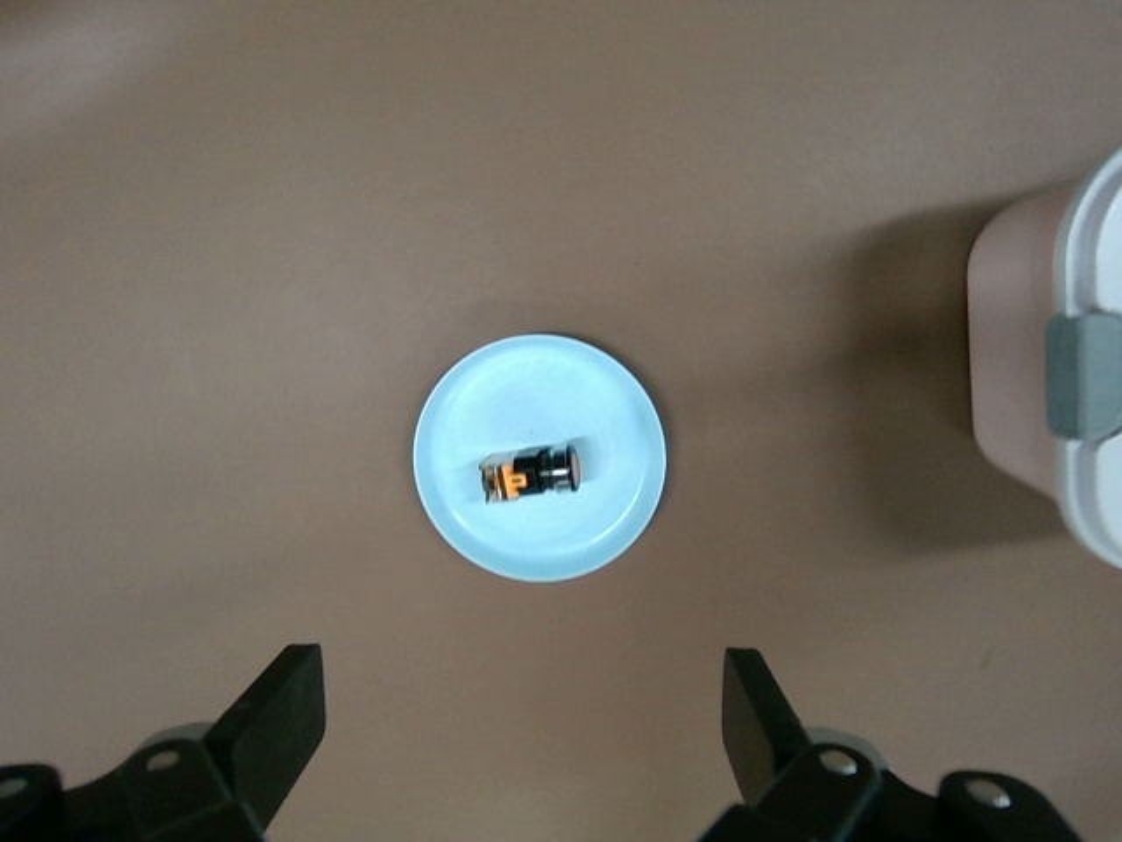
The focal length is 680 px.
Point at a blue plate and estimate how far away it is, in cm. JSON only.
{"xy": [519, 393], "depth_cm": 50.0}
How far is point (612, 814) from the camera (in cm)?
57.9
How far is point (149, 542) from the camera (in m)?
0.54
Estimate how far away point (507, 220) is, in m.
0.48
